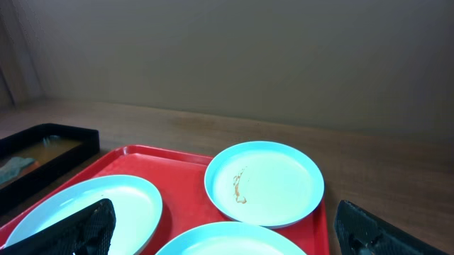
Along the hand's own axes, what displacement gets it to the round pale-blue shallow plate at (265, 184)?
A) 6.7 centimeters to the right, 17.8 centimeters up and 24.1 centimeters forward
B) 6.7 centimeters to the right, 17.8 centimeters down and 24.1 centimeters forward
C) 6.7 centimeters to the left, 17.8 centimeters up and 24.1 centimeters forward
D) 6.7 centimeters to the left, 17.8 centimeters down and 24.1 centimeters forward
B
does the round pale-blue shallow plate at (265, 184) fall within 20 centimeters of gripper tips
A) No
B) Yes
A
